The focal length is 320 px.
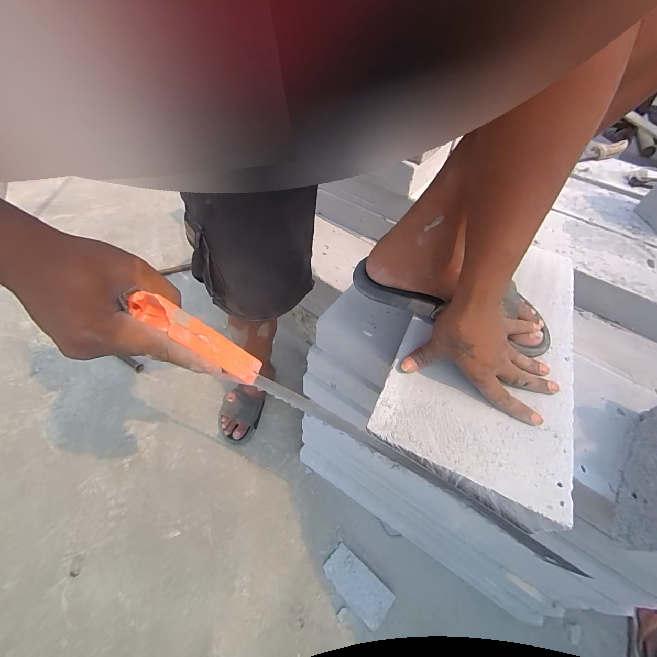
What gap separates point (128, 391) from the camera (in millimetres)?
998

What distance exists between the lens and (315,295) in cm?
82.2

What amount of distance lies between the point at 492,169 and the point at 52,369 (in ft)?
4.309

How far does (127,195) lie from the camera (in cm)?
161.4

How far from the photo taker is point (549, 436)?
1.095ft

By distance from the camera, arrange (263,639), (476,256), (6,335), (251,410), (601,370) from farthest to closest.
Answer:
(6,335) → (251,410) → (263,639) → (601,370) → (476,256)

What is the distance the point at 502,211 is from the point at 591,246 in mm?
626

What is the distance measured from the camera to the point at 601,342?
64.6cm

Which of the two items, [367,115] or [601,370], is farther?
[601,370]

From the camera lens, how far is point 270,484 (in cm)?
85.0

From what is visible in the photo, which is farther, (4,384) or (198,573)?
(4,384)

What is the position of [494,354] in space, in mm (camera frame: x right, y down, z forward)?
(168, 26, 324)

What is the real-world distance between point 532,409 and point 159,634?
2.800 feet

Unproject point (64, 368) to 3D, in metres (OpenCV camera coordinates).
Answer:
(-0.853, 0.130, 1.036)

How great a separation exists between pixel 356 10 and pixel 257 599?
0.986 m

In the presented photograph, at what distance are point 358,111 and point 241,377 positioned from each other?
281 mm

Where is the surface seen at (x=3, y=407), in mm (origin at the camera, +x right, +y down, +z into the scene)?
(-958, 234, 946)

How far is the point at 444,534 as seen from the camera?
27.24 inches

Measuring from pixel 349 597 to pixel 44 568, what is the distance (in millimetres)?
685

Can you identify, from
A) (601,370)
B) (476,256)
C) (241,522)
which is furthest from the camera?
(241,522)

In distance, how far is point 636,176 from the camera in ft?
2.900

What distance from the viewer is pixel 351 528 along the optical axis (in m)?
0.799
